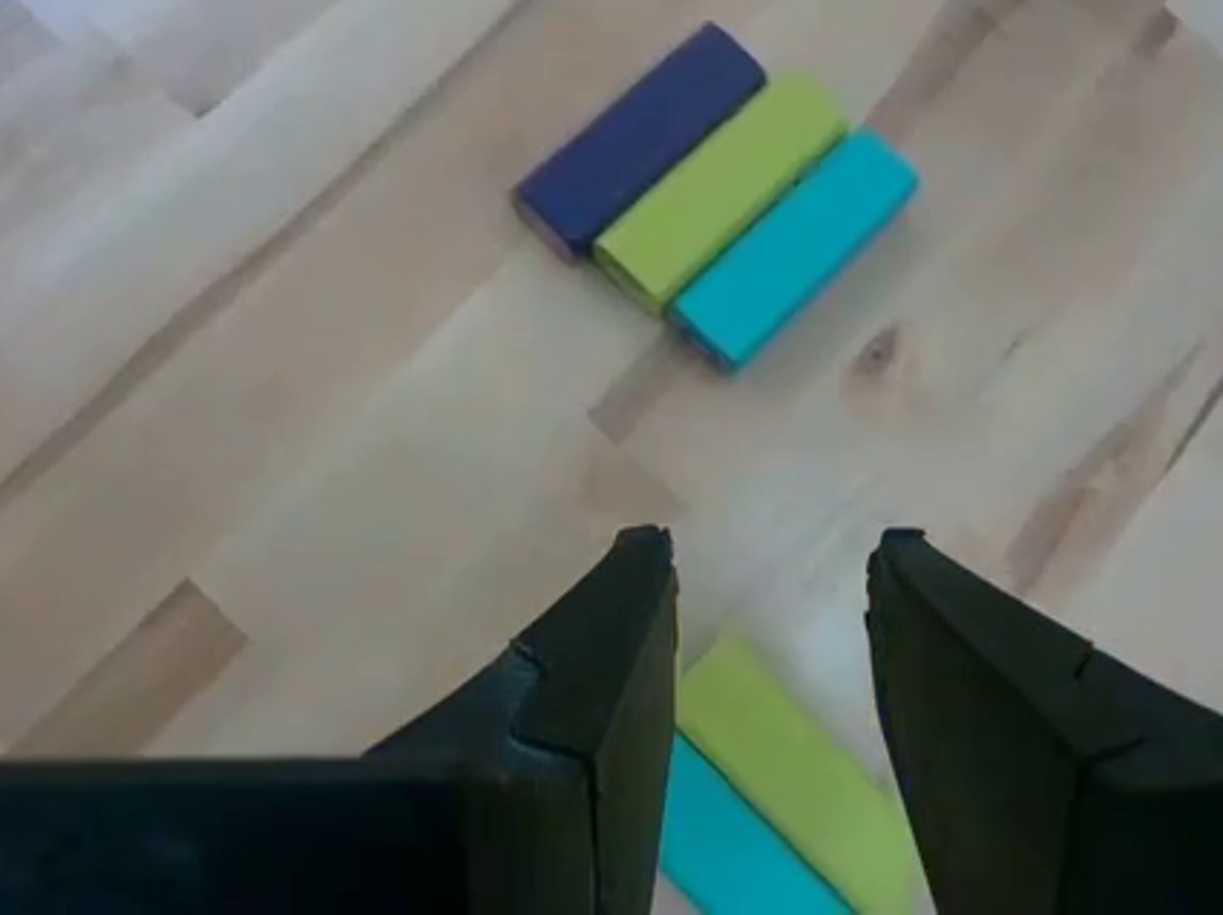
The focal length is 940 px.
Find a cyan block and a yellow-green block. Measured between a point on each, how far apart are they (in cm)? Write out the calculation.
Cyan block: pixel (781, 263), depth ≈ 24.7 cm
Yellow-green block: pixel (729, 179), depth ≈ 25.0 cm
Offset in the image plane ≈ 2.7 cm
Depth offset = 25.0 − 24.7 = 0.3 cm
Distance = √(offset in the image plane² + depth offset²) = √(2.7² + 0.3²) = 2.7 cm
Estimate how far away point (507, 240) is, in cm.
25.4
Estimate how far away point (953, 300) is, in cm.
26.6
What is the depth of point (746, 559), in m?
0.244
